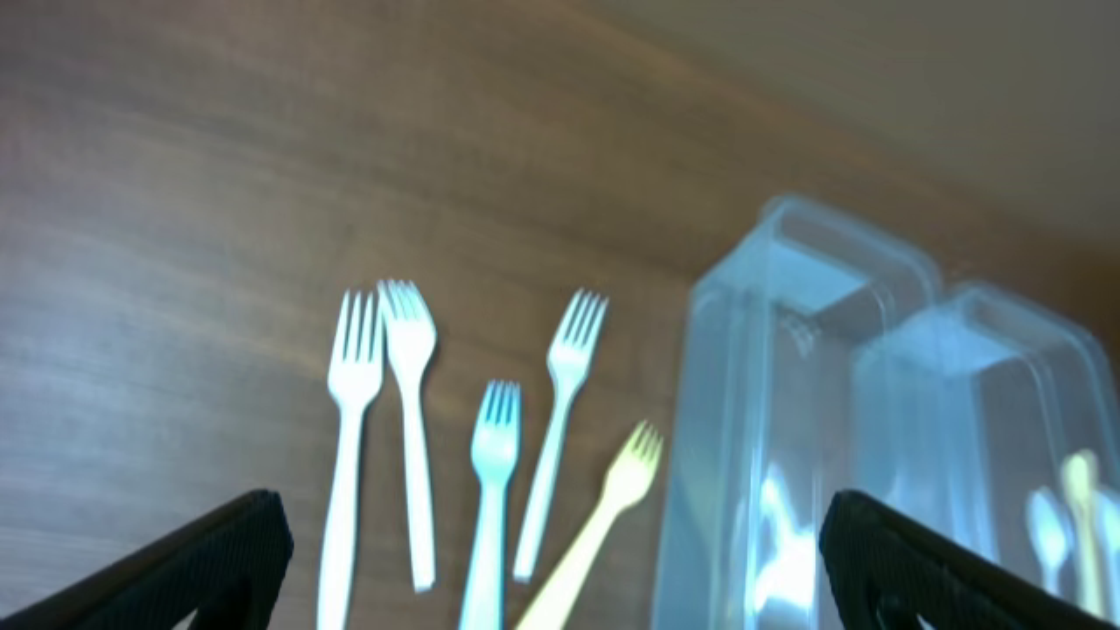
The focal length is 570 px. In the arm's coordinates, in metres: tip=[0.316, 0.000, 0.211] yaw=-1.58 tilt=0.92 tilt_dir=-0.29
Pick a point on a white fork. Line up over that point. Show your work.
White fork: at (356, 356)
Where the gripper would land: (408, 548)
Offset right in the image: about -0.040 m
Offset up in the image: about 0.098 m
Image right, in the arm's axes = (cos(yaw), sin(yaw)) = (cos(-1.58), sin(-1.58)) = (-0.009, -1.000)
Image up, in the arm's axes = (-sin(yaw), cos(yaw)) = (1.000, -0.009)
Move = offset right * image right + offset up * image up = -0.040 * (-0.009, -1.000) + 0.098 * (1.000, -0.009) = (0.098, 0.039) m
Target = tip + move = (0.316, 0.000) + (0.098, 0.039) = (0.414, 0.039) m
Length of the move = sqrt(0.098^2 + 0.039^2) = 0.105 m
Lined up before the move (within 0.02 m)? 0.105 >= 0.02, so no
